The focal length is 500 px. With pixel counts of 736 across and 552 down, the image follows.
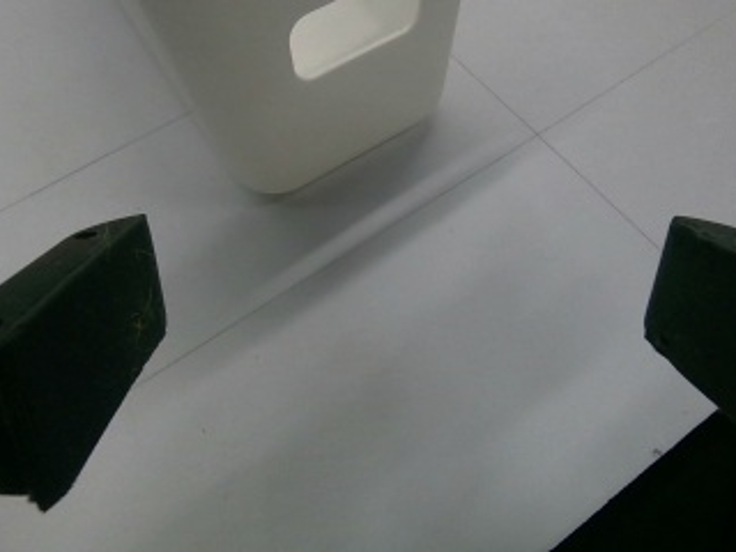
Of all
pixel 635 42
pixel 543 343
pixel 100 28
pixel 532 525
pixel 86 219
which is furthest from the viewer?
pixel 100 28

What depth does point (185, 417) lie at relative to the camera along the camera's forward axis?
155 millimetres

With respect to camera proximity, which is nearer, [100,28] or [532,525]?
[532,525]

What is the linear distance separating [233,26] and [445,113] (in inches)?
4.23

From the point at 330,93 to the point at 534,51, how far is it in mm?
112

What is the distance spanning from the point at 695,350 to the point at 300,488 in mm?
110

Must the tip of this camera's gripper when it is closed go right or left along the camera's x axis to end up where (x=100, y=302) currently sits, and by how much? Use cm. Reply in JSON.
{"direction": "left", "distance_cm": 4.6}

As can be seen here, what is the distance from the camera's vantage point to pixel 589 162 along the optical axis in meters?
0.19

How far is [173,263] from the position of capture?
17.8cm

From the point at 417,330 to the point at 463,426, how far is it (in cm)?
3.3

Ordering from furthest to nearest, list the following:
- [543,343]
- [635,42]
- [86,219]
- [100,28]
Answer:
[100,28]
[635,42]
[86,219]
[543,343]

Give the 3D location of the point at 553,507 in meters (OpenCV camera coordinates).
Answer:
(0.052, 0.065, 0.139)

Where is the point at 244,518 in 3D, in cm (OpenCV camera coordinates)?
(-3.5, 6.9, 14.2)

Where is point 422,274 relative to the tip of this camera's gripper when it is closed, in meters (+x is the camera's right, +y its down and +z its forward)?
(0.013, 0.004, 0.063)

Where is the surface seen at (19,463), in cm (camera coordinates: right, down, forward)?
(-4.2, 2.3, 6.1)

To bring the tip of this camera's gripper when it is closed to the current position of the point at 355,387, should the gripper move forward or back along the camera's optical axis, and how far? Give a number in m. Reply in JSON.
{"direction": "forward", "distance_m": 0.049}

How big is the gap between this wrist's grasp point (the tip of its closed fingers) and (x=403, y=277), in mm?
64

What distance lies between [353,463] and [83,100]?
18.7cm

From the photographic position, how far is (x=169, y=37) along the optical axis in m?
0.12

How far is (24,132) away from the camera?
0.21m

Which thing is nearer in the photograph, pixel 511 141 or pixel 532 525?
pixel 532 525

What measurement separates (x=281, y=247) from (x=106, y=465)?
0.09 m

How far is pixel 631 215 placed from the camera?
0.18m

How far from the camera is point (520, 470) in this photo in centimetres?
14.4

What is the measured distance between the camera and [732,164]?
0.602 feet

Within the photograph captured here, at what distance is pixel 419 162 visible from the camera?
0.626 feet

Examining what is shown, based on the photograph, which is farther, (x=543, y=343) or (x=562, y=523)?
(x=543, y=343)
